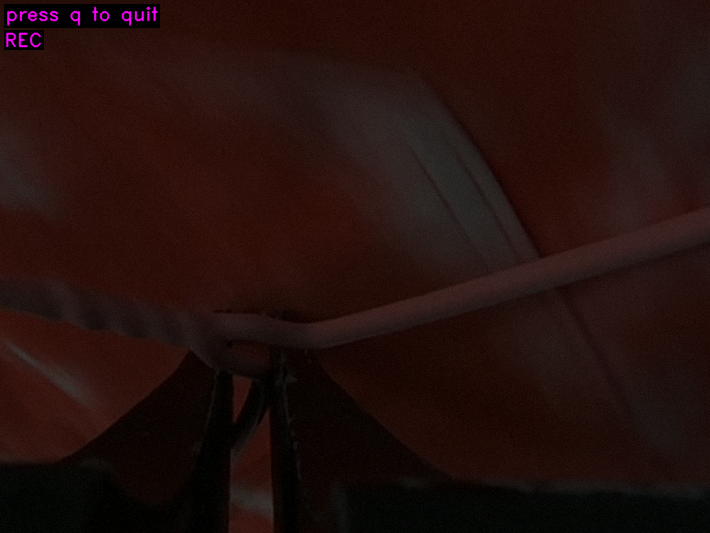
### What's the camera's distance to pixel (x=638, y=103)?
~10.6 cm

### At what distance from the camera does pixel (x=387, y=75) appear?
~10.8 cm

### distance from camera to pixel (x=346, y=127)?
~11.3 cm

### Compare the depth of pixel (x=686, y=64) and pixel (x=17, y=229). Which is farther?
pixel (x=17, y=229)

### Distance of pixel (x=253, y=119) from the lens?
~11.3 cm

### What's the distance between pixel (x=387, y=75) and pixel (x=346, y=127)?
~1.0 cm

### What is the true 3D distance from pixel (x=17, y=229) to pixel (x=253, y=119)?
~5.5 cm

